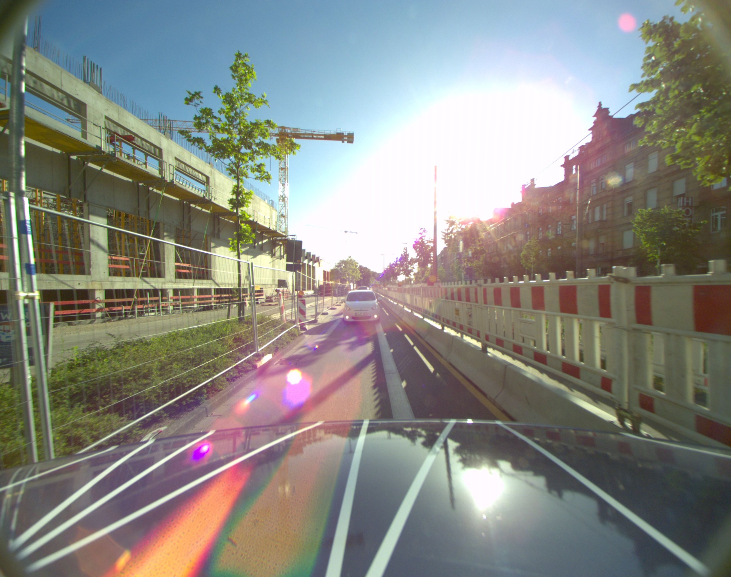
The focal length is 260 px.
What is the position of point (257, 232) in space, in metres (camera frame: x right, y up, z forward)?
(-11.68, 6.30, 27.44)

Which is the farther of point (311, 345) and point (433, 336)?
point (311, 345)

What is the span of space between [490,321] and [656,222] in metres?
15.4

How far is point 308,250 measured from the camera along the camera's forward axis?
4294cm

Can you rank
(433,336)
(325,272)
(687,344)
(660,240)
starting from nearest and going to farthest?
(687,344), (433,336), (660,240), (325,272)

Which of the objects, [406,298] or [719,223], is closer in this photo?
[406,298]

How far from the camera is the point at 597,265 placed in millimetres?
32649

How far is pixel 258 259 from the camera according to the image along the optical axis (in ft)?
90.9

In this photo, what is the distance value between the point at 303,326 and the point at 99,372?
6413 millimetres

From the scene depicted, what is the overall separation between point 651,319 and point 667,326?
0.29ft

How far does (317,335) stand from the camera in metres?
9.41

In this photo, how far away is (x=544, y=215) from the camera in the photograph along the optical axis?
138 ft

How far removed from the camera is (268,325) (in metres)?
7.87

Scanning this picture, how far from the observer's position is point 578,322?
7.00 ft

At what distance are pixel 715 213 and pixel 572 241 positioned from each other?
10.7m

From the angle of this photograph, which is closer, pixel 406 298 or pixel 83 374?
pixel 83 374

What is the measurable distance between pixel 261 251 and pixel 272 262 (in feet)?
8.58

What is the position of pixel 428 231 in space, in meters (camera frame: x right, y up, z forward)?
(5.36, 5.15, 22.20)

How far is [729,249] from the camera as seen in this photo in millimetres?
20444

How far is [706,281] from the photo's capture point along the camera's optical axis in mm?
22596

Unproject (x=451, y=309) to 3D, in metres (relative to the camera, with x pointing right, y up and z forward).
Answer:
(1.73, -0.36, 5.25)

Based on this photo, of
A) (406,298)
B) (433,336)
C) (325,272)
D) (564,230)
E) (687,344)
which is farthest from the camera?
(325,272)

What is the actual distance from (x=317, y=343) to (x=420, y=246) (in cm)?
1654
